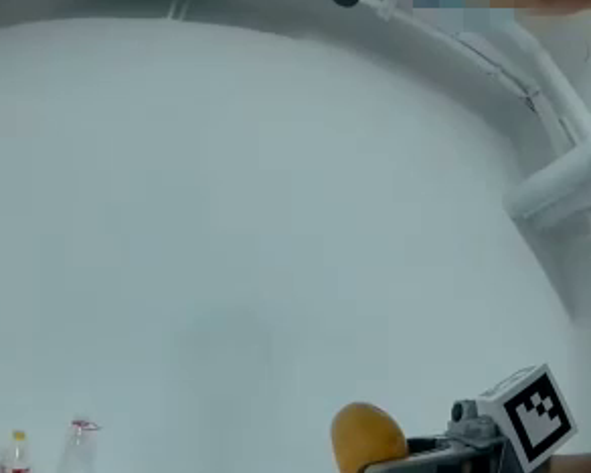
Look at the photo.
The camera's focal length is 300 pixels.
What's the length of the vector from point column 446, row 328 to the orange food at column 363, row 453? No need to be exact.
967mm
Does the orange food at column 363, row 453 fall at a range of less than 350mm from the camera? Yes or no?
yes
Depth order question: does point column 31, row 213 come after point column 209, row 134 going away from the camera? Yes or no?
no
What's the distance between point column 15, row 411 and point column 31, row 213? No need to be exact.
565mm
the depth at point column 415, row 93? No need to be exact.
1745mm
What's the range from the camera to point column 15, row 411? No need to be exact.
428mm
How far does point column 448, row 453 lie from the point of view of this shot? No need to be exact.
198mm
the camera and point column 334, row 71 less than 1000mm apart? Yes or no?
no
